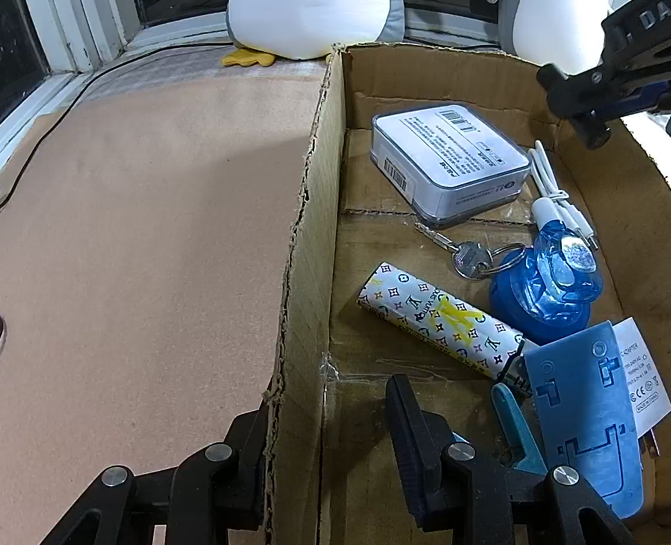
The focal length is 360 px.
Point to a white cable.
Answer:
[551, 192]

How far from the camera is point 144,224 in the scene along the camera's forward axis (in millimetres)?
186

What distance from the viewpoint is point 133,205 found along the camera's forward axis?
19.6 centimetres

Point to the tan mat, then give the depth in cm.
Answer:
[135, 244], 17.8 cm

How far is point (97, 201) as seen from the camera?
20.2cm

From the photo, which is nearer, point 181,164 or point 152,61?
point 181,164

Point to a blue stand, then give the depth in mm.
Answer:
(592, 411), 94 mm

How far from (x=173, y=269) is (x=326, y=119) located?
104mm

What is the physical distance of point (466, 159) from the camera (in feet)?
0.530

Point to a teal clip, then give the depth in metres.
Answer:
(517, 429), 0.104 metres

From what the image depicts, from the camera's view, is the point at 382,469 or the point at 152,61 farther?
the point at 152,61

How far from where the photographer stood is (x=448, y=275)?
15.9 cm

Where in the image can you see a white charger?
[647, 371]

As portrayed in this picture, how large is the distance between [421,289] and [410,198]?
54 mm

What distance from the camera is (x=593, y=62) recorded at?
0.889 feet

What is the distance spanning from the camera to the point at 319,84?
0.887 ft

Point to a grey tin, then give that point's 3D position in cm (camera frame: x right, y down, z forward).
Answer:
(447, 160), at (5.4, -5.5, 16.1)

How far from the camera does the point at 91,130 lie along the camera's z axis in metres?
0.261

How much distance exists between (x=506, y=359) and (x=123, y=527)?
5.14 inches

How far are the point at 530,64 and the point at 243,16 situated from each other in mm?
258

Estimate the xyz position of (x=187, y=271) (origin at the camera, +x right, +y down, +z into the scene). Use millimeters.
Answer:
(-74, -1, 167)

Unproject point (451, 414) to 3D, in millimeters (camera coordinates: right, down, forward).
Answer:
(44, 53, 121)

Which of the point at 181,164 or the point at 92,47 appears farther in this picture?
the point at 92,47
